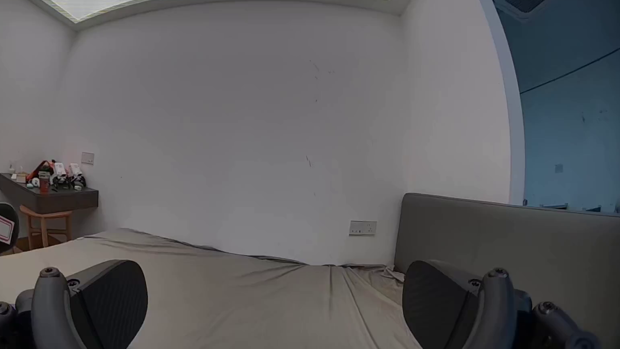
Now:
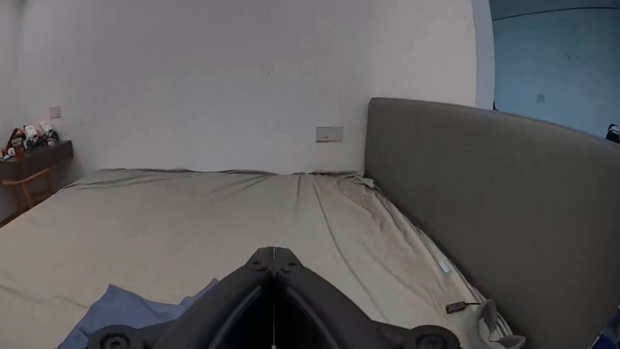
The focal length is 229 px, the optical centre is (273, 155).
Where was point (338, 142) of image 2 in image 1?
[370, 236]
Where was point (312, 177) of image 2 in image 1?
[342, 270]
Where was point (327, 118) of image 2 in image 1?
[361, 212]
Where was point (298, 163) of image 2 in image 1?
[328, 256]
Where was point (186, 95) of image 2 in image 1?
[225, 175]
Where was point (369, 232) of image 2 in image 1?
[402, 326]
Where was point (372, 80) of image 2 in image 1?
[406, 175]
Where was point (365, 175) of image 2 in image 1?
[395, 269]
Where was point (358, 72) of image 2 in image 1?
[393, 167]
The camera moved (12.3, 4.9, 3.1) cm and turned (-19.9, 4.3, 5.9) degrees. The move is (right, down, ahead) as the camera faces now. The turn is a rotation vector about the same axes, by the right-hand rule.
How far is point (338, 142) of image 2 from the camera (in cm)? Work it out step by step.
In image 1: (370, 236)
Lens distortion: too large to triangulate
Depth ≈ 142.9 cm
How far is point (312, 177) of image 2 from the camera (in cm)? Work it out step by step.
In image 1: (342, 270)
Lens distortion: too large to triangulate
Depth ≈ 139.5 cm
